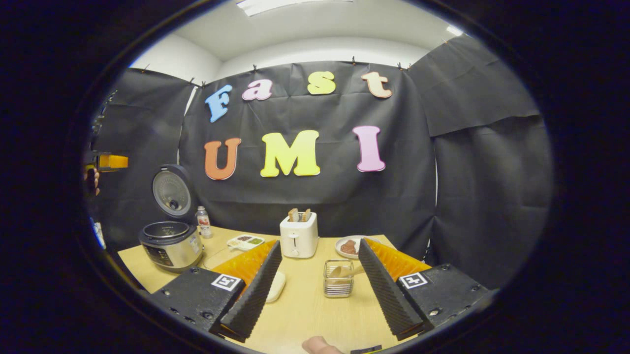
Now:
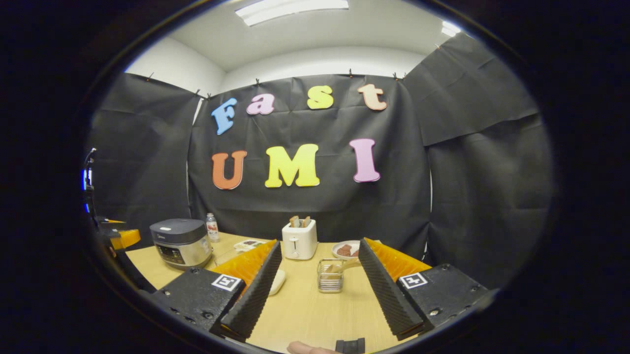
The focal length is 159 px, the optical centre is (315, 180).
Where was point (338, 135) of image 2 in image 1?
[340, 122]
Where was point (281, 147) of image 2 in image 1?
[279, 133]
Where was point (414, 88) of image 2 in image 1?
[419, 79]
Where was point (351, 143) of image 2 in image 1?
[355, 130]
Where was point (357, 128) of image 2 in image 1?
[361, 114]
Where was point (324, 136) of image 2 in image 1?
[325, 122]
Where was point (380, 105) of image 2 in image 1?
[384, 93]
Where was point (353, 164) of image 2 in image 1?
[356, 153]
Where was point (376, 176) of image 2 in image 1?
[381, 165]
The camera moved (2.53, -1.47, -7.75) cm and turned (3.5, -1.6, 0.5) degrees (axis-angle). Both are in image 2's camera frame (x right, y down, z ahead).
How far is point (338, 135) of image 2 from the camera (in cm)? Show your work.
In image 1: (340, 122)
Lens distortion: too large to triangulate
Depth ≈ 101.0 cm
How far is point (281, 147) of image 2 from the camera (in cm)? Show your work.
In image 1: (279, 133)
Lens distortion: too large to triangulate
Depth ≈ 102.2 cm
